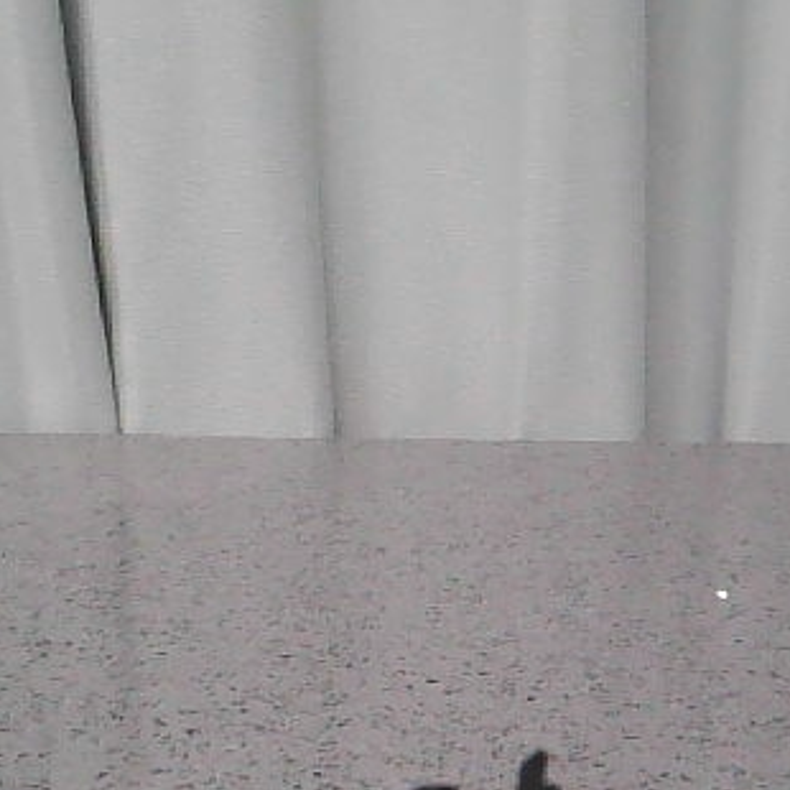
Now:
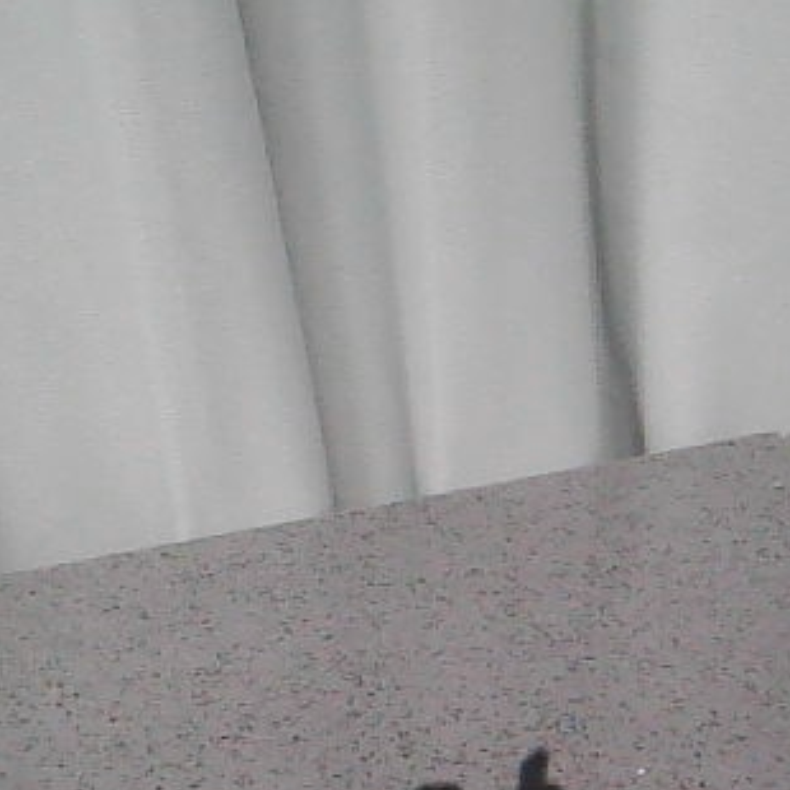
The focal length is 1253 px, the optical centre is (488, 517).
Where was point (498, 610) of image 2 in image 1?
[789, 502]
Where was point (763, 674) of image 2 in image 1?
out of view
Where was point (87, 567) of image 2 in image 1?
[432, 446]
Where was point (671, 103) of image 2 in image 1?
out of view
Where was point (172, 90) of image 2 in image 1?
[584, 29]
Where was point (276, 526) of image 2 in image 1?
[593, 444]
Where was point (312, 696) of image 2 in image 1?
[614, 523]
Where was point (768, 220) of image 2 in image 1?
out of view
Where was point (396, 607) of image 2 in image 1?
[694, 491]
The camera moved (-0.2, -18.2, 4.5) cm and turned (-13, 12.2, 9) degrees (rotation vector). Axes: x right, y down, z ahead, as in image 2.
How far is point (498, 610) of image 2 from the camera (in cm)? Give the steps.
In image 1: (789, 502)
Lens distortion: small
Corrected for the turn = (789, 502) rotated by (13, -12.2, -9) degrees = (493, 190)
Parallax in y = 190 - 610 = -420 px
Pixels from centre = 190 - 517 = -327 px
Depth = (focal length * move down - pixels from centre * move ahead) / parallax = (1253 * (-18.2) - (-327) * 4.5) / (-420) = (-22804.6 - (-1471.5)) / (-420) = -21333.1 / (-420) = 50.8 cm
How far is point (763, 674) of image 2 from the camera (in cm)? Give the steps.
In image 1: out of view, so can't triangulate
Depth ≈ 46.7 cm
